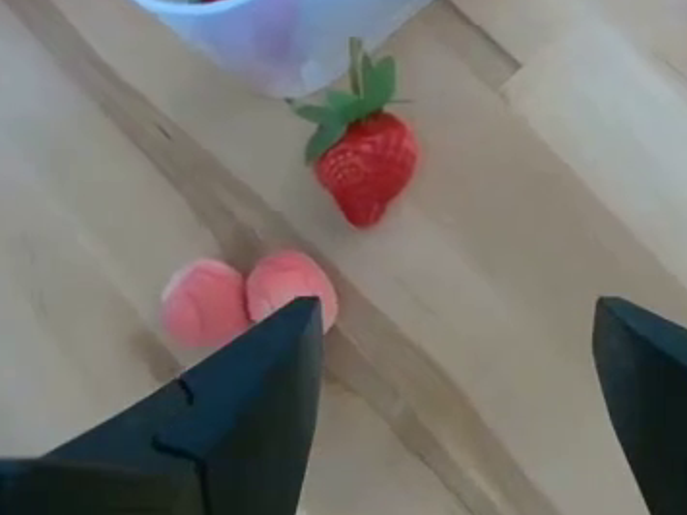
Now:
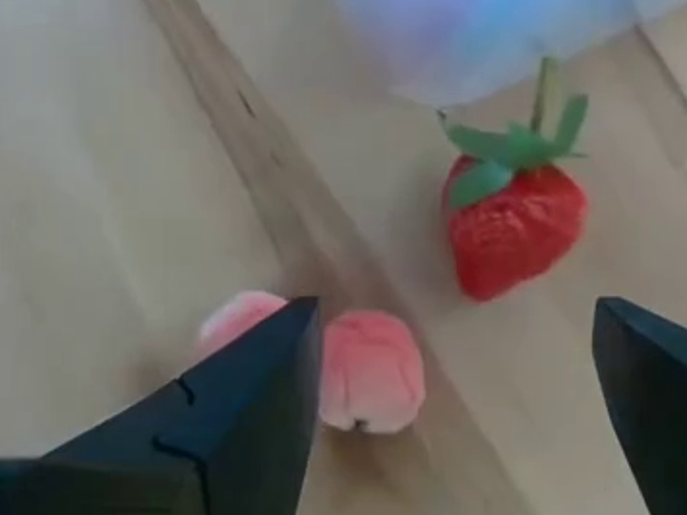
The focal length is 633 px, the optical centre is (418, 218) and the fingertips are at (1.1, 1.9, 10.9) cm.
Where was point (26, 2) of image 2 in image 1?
out of view
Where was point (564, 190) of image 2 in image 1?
[389, 128]
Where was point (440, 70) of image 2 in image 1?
[284, 70]
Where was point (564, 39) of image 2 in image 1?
[375, 21]
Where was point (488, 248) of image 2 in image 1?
[343, 183]
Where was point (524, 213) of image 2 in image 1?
[359, 151]
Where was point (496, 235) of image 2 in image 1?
[344, 172]
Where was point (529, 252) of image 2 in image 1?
[374, 179]
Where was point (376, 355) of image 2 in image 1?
[287, 277]
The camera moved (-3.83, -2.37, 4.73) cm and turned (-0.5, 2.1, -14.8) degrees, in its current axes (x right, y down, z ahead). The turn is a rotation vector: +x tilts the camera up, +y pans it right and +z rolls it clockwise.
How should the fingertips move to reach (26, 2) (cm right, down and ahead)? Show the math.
Same point in image 1: out of view, so can't triangulate
Depth ~ 15.6 cm
Right of the camera ~ -9.8 cm
Down from the camera ~ -5.4 cm
Offset = (right, down, depth) - fingertips = (-9.8, -5.4, 15.6) - (1.1, 1.9, 10.9) = (-10.9, -7.3, 4.7) cm
Would closing now pinch that exact spot? no
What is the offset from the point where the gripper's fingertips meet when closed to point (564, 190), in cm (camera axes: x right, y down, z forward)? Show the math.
Same point in image 1: (389, 128)
Lens distortion: small
With the camera's turn undone = (389, 128) rotated by (0.5, -2.1, 14.8) degrees = (391, 115)
Disparity in x = 391 - 564 = -173 px
Pixels from centre = 391 - 418 = -27 px
Depth = (focal length * move right - pixels from centre * move ahead) / disparity = (633 * (-3.83) - (-27) * 4.73) / (-173) = (-2424.39 - (-127.71)) / (-173) = -2296.68 / (-173) = 13.3 cm
Right of the camera = (x - centre x) * depth / focal length = (564 - 418) * 13.3 / 633 = 3.1 cm
Down from the camera = (y - centre y) * depth / focal length = (190 - 218) * 13.3 / 633 = -0.6 cm
Offset = (right, down, depth) - fingertips = (3.1, -0.6, 13.3) - (1.1, 1.9, 10.9) = (2.0, -2.5, 2.4) cm
Would closing now pinch that exact spot? no
